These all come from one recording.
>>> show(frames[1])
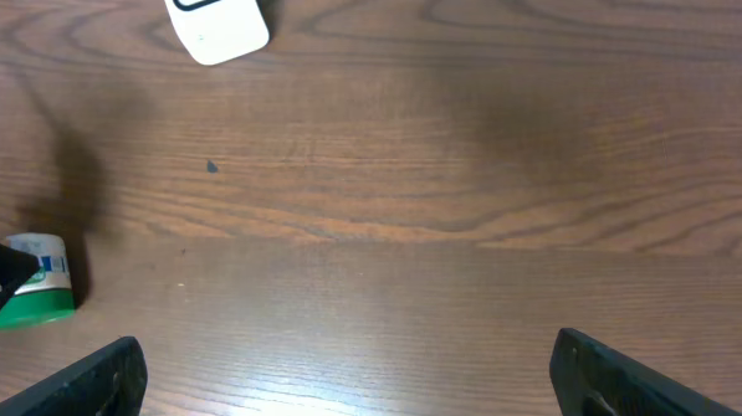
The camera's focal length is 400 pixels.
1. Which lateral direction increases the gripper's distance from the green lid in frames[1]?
Right.
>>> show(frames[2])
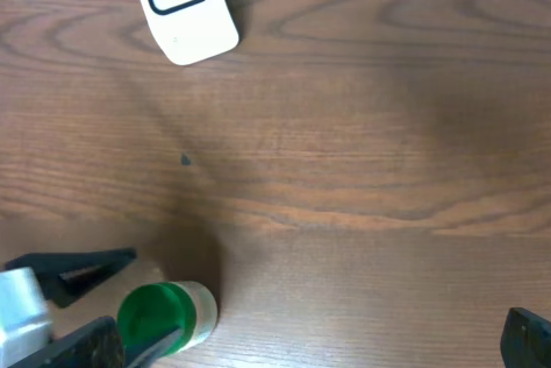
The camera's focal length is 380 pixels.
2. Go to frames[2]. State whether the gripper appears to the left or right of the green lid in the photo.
Right.
